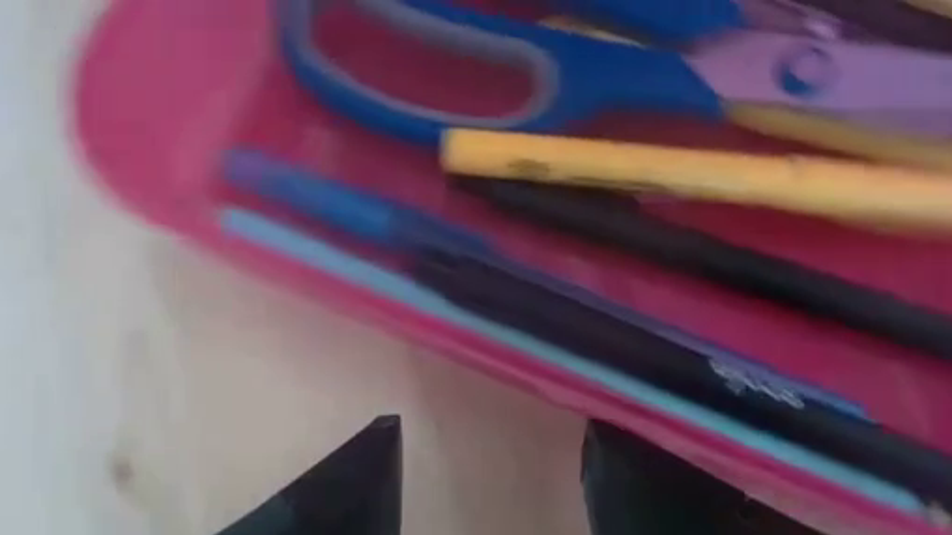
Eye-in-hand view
how far from the black pen located at column 597, row 216 are the gripper tips right now
I need it in cm. A rough figure will do. Answer: 5cm
how far left or right do the fingers have to go to be in line with the scissors located at column 887, row 86
I need it in cm. A rough figure will do. Answer: right: 8cm
Could you estimate how far the scissors located at column 887, row 86 is from the camera in cm? A rough figure will do. Answer: 12cm
camera view, up or down, to get the fingers pointed at the scissors located at column 887, row 86 Answer: up
